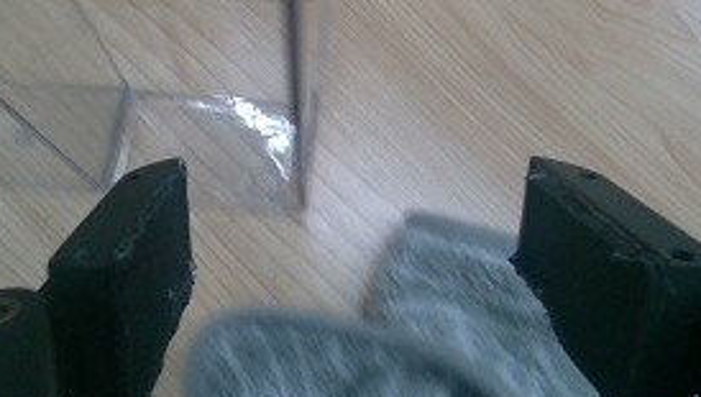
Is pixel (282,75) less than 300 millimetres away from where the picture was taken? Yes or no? Yes.
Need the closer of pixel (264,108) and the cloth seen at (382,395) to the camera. The cloth seen at (382,395).
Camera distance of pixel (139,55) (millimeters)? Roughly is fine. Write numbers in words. Two hundred thirty-three millimetres.
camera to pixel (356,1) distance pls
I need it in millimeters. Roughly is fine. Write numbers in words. Two hundred forty-seven millimetres.
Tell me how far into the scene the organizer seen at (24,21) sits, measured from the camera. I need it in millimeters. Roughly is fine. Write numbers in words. Two hundred thirty-four millimetres.
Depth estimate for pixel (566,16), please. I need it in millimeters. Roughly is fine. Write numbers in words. Two hundred fifty-one millimetres.
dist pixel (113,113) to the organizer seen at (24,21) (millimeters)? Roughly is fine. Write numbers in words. Sixty-five millimetres.
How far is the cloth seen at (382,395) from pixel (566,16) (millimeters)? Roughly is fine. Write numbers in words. One hundred eighty-three millimetres.
